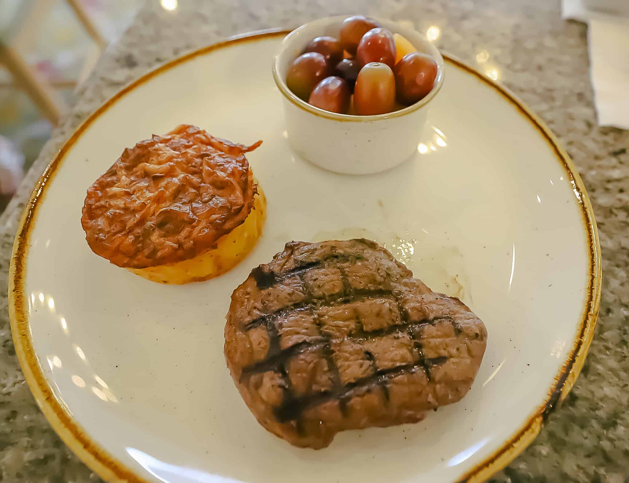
What's the grasp width for the grilled steak near (345,341)?
[A] 5.0 cm
[B] 43.0 cm
[C] 21.0 cm
[D] 10.3 cm
[D] 10.3 cm
What's the actual width across the white ceramic ramekin near (347,129)?
[A] 13.2 cm
[B] 8.5 cm
[B] 8.5 cm
I'd like the distance from the camera to the yellow potato base near (214,256).
[A] 17.6 cm
[B] 25.2 cm
[C] 36.0 cm
[B] 25.2 cm
